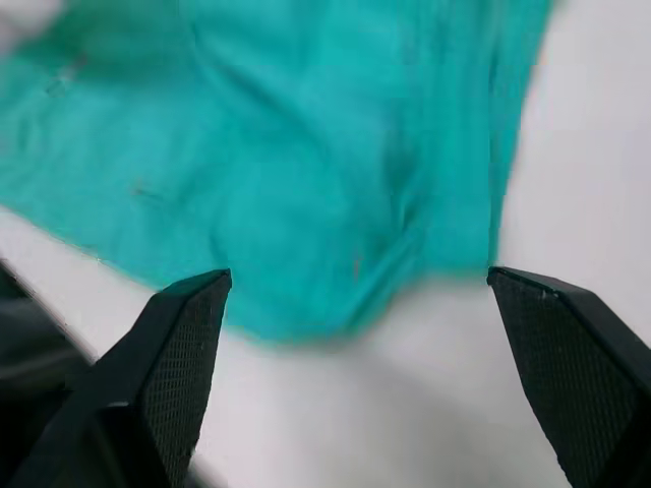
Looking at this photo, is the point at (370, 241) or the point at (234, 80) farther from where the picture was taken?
the point at (234, 80)
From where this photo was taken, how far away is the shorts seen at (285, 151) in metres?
0.193 m
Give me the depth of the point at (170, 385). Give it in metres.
0.065 m
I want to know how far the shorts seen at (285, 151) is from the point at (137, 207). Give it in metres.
0.081 m
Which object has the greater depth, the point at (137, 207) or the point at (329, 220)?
the point at (137, 207)
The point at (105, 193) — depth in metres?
0.210 m
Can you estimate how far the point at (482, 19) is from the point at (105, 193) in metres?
0.212 m
